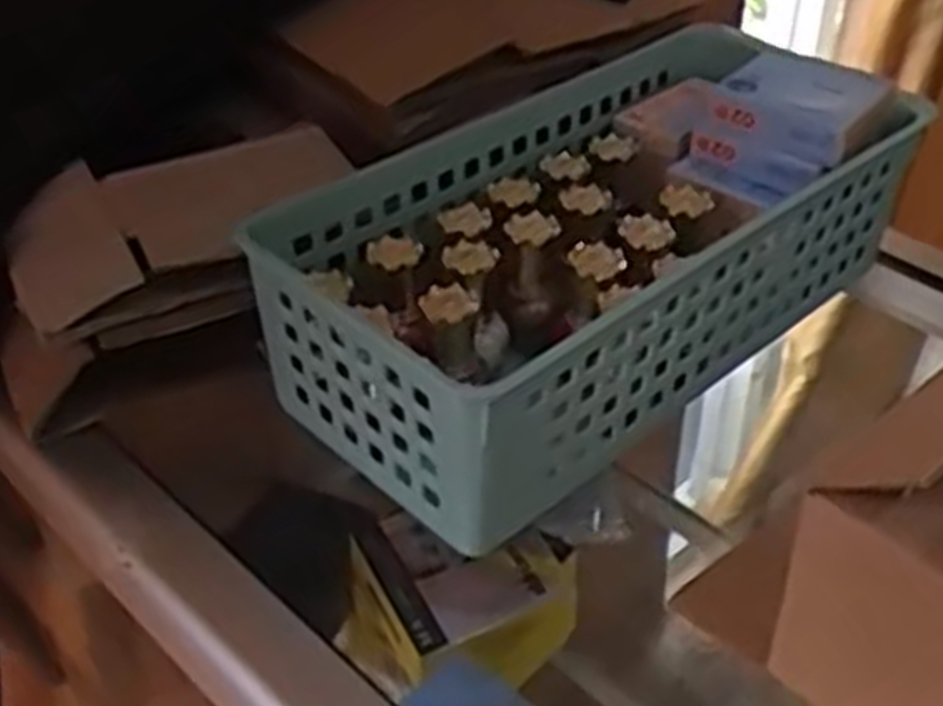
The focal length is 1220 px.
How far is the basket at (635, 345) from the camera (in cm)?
52.3
